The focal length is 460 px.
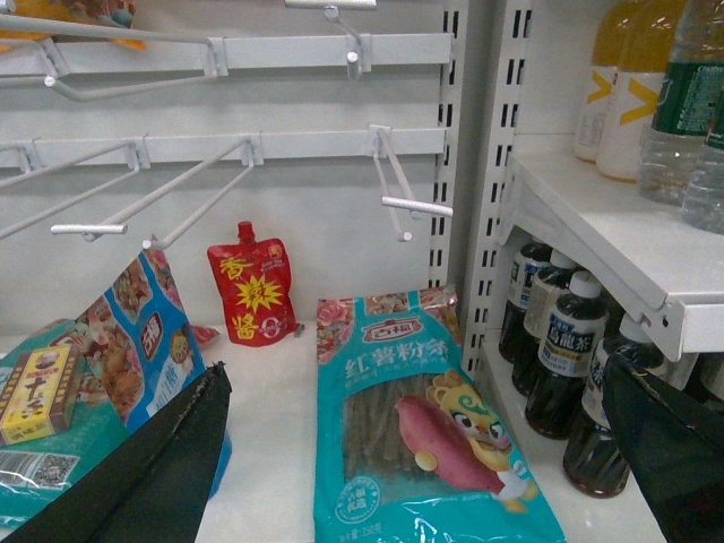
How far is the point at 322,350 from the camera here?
0.594m

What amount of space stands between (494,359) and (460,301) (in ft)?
0.353

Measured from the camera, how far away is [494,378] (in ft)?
2.131

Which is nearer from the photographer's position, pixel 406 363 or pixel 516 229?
pixel 406 363

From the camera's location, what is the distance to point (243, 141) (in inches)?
20.18

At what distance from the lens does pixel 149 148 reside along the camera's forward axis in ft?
1.696

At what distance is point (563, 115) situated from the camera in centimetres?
55.2

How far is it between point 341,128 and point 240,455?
384mm

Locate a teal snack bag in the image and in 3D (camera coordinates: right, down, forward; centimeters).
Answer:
[419,453], at (4.3, 15.6, 41.1)

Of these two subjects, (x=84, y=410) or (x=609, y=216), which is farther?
(x=84, y=410)

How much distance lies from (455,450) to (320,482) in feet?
0.417

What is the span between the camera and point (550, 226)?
450 millimetres

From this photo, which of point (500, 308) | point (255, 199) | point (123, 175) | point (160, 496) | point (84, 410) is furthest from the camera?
point (500, 308)

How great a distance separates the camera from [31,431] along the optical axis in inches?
16.25

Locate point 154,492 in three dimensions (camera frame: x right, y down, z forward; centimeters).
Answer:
(-3.3, 3.2, 6.9)

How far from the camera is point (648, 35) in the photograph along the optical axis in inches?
15.96

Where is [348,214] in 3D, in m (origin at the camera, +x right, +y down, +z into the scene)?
(-0.030, -0.091, 0.606)

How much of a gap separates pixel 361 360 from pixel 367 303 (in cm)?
12.9
